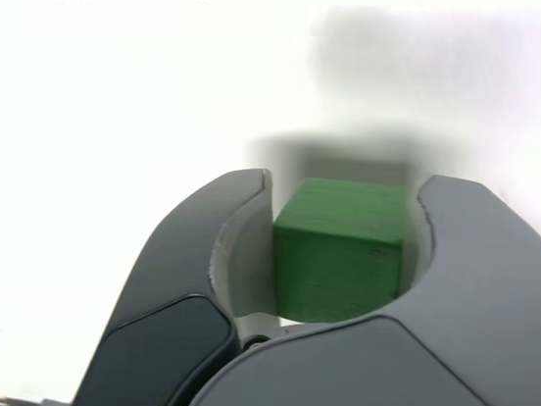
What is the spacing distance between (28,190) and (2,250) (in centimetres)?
6.1

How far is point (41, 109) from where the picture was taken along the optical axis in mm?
209

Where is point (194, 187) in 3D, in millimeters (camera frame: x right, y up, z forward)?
(-43, 8, 215)

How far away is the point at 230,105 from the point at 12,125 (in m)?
0.130

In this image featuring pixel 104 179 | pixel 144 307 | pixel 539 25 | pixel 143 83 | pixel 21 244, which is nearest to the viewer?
pixel 144 307

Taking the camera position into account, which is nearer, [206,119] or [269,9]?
[269,9]

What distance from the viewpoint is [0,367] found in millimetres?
325

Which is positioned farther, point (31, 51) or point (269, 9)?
point (31, 51)

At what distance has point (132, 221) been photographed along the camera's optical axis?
233 mm

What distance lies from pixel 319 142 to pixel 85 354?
25.1 centimetres

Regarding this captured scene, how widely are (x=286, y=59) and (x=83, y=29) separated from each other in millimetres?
101

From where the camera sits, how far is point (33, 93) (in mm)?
206

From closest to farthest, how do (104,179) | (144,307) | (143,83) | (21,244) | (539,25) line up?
(144,307)
(539,25)
(143,83)
(104,179)
(21,244)

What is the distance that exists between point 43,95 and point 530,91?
0.785ft

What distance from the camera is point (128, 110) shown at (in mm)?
201

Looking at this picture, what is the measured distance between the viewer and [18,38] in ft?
0.635

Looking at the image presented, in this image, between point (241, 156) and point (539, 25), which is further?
point (241, 156)

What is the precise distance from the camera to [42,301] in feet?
0.915

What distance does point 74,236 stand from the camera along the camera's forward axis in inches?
9.69

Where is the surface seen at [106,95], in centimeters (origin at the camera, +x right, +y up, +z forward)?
(-8.6, 5.6, 19.9)

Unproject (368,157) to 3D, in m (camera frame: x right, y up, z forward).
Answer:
(0.049, 0.023, 0.192)

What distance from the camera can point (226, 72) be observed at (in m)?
0.184

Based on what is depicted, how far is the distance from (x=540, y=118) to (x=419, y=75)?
58 mm
